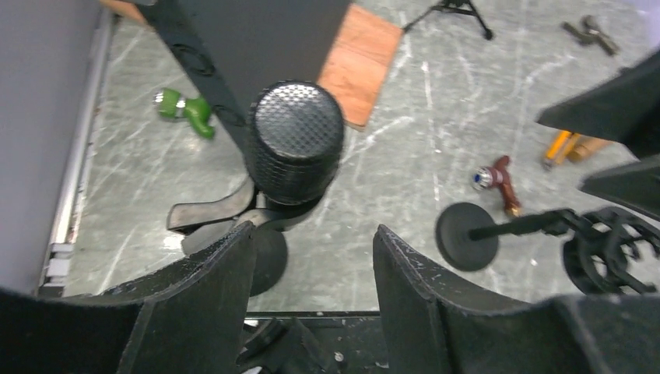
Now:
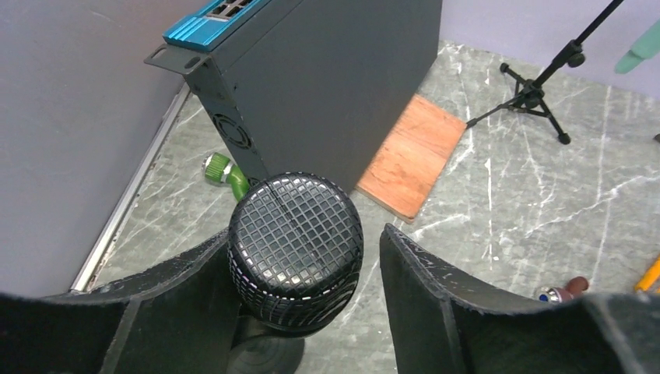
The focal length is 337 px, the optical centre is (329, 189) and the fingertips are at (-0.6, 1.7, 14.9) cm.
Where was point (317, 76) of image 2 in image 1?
out of view
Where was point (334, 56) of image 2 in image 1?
out of view
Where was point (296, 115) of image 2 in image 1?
[250, 37]
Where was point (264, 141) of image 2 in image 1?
[227, 66]
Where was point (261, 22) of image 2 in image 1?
out of view
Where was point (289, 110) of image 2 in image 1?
[243, 32]
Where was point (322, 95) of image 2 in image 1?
[269, 14]
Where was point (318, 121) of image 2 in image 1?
[269, 42]
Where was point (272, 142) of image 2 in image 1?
[235, 67]
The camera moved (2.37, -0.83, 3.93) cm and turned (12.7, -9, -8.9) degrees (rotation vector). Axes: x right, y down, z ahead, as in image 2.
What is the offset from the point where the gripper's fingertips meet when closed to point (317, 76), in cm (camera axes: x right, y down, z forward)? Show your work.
Match in image 1: out of view, so can't triangulate
Estimated depth ≈ 30.3 cm
Right of the camera = (x − centre x) × depth ÷ focal length = (317 − 329) × 30.3 ÷ 337 = -1.1 cm
Down from the camera = (y − centre y) × depth ÷ focal length = (76 − 189) × 30.3 ÷ 337 = -10.2 cm
From the fingertips = (right, down, depth) − fingertips = (-1.1, -10.2, 30.3) − (-0.6, 1.7, 14.9) = (-0.5, -11.9, 15.4) cm
If I closed now, would that point be between the fingertips? no
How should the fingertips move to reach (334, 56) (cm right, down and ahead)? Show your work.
Match in image 1: out of view, so can't triangulate
Estimated depth ≈ 31.5 cm
Right of the camera = (x − centre x) × depth ÷ focal length = (334 − 329) × 31.5 ÷ 337 = 0.5 cm
Down from the camera = (y − centre y) × depth ÷ focal length = (56 − 189) × 31.5 ÷ 337 = -12.4 cm
From the fingertips = (right, down, depth) − fingertips = (0.5, -12.4, 31.5) − (-0.6, 1.7, 14.9) = (1.1, -14.1, 16.6) cm
If I closed now, would that point be between the fingertips? no
